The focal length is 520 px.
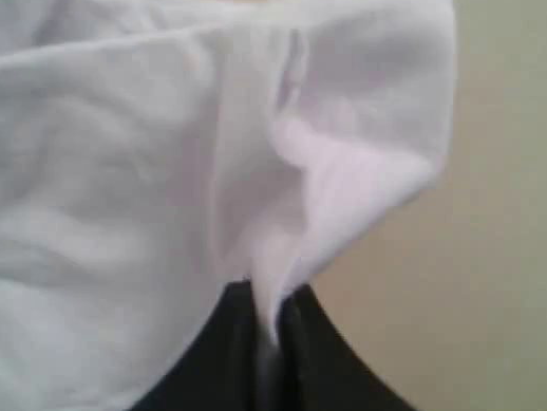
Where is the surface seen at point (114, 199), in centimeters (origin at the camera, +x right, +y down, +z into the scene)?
(-4.9, -0.2, 16.0)

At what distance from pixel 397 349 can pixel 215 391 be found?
0.426 feet

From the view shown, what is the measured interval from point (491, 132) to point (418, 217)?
0.03 m

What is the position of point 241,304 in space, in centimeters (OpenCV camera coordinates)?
(-0.6, 1.9, 10.3)

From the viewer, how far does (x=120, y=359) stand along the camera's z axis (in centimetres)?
16.9

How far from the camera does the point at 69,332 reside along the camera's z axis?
0.17 metres

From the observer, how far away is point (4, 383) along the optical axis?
172mm

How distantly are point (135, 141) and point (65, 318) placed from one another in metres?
0.06

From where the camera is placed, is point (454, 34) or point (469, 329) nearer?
point (454, 34)

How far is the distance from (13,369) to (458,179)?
0.15 m

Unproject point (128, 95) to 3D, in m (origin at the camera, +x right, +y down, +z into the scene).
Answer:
(-0.042, -0.032, 0.148)

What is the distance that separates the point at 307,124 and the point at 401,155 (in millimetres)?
30

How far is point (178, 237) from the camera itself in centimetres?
16.5

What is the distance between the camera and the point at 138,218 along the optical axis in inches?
6.43

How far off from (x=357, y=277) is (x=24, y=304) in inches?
4.26

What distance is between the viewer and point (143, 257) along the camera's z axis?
0.17 meters

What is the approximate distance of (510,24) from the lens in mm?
140

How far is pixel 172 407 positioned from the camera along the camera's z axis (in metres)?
0.07

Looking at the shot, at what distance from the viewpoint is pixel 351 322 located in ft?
0.61
